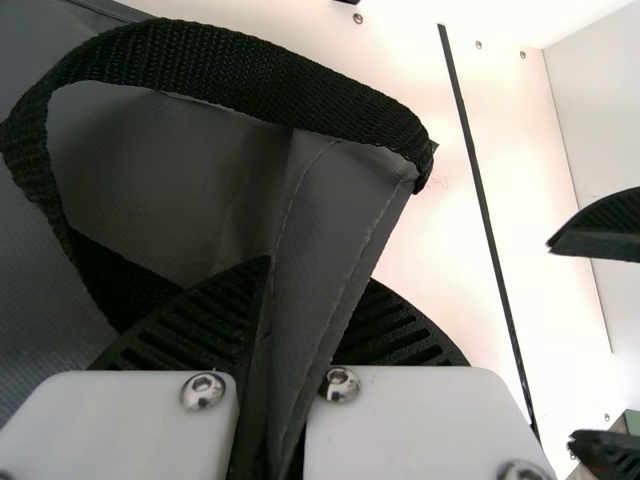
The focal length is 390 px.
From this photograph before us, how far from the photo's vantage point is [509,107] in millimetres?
643

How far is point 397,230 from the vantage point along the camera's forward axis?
0.461 metres

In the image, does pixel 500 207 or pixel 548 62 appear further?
pixel 548 62

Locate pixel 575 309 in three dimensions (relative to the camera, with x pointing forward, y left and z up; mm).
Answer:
(664, -439, -130)

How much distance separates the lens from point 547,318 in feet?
2.004

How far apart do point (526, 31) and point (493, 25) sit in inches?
3.42

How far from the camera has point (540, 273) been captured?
619 mm

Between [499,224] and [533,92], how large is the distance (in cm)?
29.4

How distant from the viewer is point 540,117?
0.696m

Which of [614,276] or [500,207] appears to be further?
[614,276]

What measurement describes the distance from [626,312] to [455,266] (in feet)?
1.432

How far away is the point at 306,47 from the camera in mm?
427

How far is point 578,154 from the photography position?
71.8 cm

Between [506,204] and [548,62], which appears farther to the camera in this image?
[548,62]

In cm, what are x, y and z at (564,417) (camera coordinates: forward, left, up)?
(59.6, -37.7, -28.3)

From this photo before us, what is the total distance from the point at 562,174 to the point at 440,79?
33.5 centimetres

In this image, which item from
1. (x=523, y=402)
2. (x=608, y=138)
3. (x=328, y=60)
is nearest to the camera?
(x=328, y=60)

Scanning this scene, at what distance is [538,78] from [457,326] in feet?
1.698

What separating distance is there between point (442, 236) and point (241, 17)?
1.126ft

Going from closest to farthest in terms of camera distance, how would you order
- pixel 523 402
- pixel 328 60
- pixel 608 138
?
pixel 328 60
pixel 523 402
pixel 608 138

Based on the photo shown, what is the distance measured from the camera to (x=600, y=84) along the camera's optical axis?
68.1 centimetres

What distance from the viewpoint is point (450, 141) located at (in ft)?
1.781

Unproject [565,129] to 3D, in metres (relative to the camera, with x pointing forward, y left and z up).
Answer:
(0.730, -0.464, 0.197)
